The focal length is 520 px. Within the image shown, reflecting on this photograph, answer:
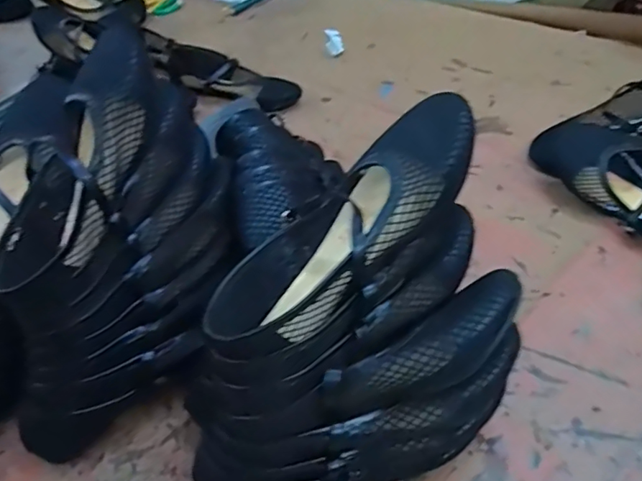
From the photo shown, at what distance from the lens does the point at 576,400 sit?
1.424 feet

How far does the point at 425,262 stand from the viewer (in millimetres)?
376

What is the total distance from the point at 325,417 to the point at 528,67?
0.75 metres

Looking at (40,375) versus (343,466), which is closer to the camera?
(343,466)

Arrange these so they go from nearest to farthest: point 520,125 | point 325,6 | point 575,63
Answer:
point 520,125
point 575,63
point 325,6

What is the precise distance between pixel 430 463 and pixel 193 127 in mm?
354

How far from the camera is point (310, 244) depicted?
0.40 meters

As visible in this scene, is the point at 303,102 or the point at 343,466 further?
the point at 303,102

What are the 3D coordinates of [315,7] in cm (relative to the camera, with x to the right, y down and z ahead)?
(-1.2, -52.0, 114.8)

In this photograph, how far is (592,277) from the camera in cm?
52.2

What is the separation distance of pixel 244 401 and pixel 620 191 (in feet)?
1.61

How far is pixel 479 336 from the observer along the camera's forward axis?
0.33 meters

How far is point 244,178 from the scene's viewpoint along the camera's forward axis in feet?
1.52

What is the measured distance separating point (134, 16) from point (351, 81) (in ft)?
1.89

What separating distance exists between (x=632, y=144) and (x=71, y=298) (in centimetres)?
59.6

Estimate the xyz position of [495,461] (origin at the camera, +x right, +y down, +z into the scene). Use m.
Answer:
(0.140, 0.177, 0.408)

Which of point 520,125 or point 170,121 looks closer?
point 170,121

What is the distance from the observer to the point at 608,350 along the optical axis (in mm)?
462

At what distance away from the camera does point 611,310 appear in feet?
1.61

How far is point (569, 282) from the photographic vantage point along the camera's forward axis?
0.52 metres

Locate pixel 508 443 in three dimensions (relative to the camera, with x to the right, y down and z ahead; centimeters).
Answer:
(15.3, 16.5, 41.4)

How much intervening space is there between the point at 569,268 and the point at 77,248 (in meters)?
0.47

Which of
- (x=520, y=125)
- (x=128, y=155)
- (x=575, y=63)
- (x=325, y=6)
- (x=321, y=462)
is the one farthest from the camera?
(x=325, y=6)
